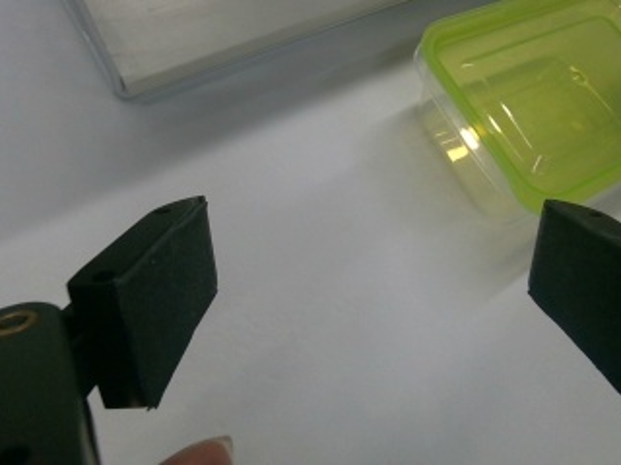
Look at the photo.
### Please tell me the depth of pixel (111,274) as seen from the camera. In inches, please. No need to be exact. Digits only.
3

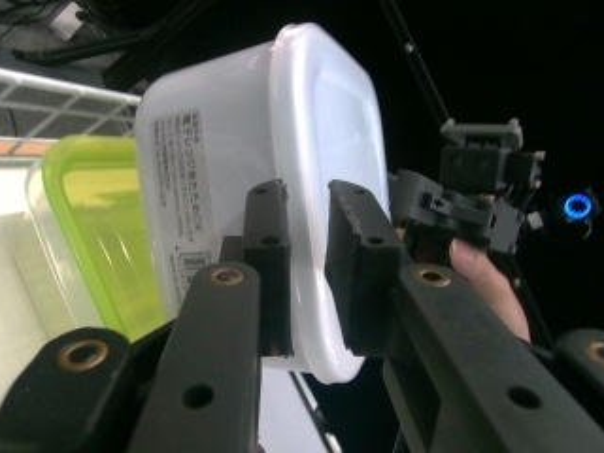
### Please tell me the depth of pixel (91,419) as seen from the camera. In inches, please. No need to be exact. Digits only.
2

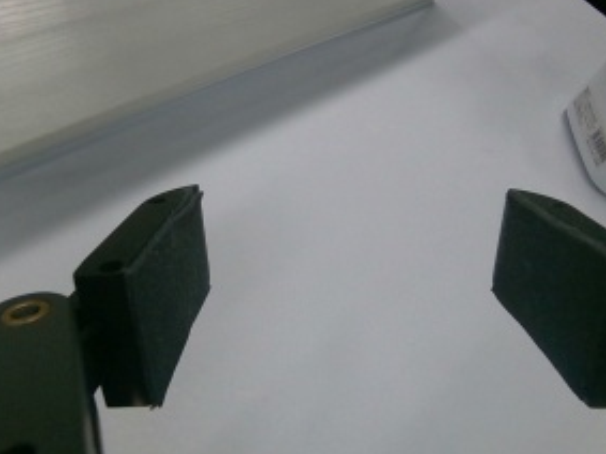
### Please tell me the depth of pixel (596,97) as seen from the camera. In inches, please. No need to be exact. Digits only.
13

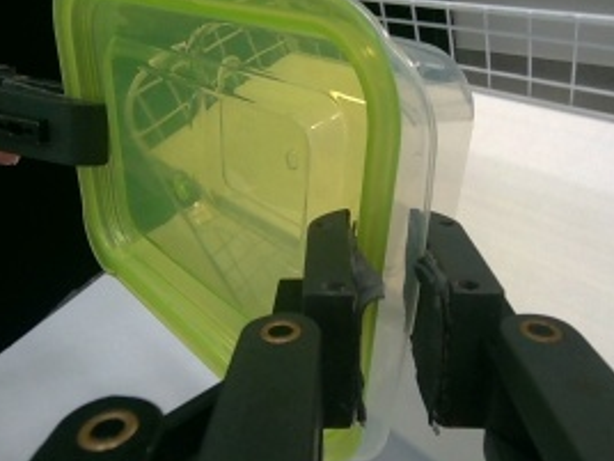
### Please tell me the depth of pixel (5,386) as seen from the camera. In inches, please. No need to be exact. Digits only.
21

